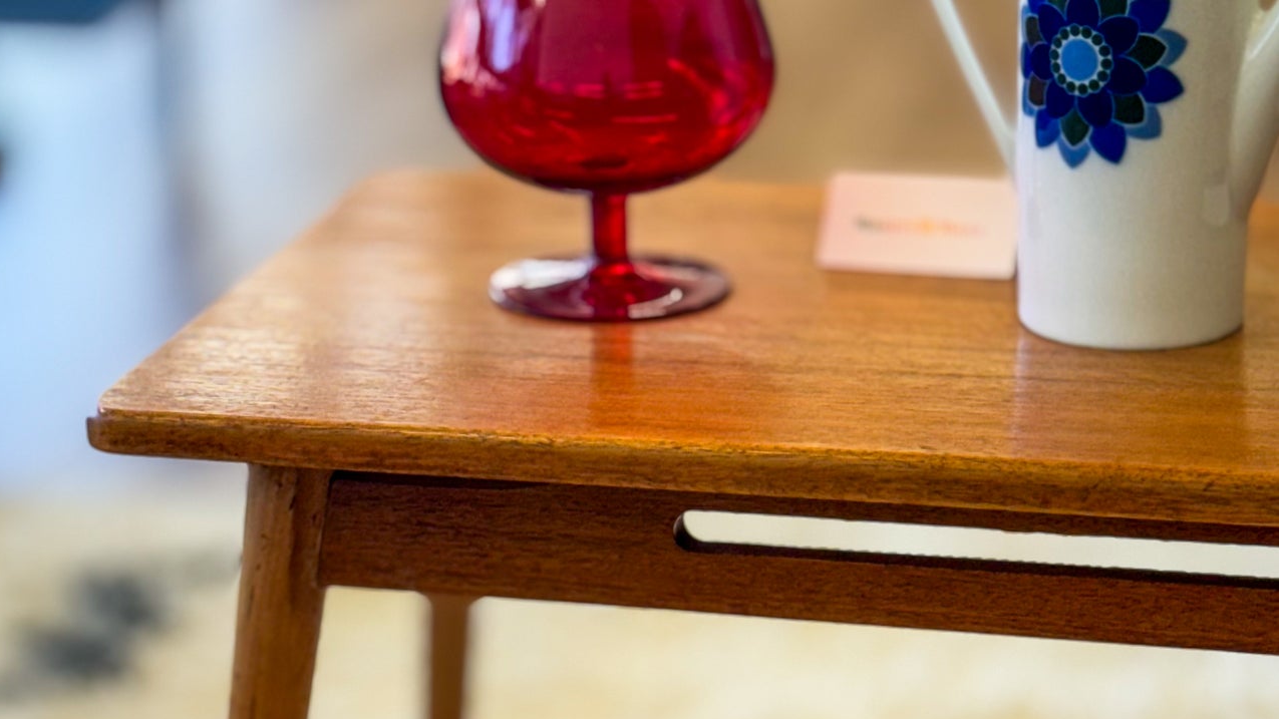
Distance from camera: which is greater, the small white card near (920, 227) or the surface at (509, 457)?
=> small white card near (920, 227)
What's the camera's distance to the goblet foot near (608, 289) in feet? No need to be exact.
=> 5
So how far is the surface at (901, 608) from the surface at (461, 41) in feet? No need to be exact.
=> 1
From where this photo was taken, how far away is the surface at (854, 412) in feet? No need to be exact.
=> 4
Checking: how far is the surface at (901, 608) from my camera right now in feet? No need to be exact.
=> 4
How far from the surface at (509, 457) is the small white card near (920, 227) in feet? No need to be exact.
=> 1
